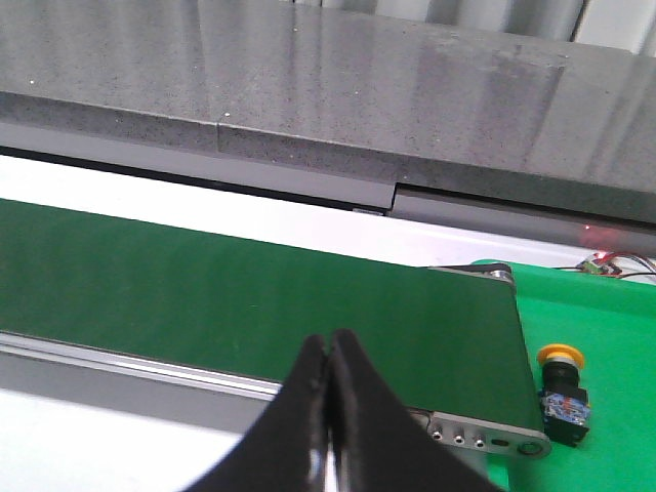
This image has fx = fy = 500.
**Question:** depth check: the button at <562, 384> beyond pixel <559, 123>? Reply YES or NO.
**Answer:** NO

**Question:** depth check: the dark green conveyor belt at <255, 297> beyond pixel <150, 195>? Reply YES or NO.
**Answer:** NO

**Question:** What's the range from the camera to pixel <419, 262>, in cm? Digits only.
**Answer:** 57.6

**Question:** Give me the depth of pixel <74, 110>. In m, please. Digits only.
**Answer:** 0.607

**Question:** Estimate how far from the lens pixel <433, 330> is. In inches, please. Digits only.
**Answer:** 15.7

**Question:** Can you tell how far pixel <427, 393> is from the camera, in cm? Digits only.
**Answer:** 35.1

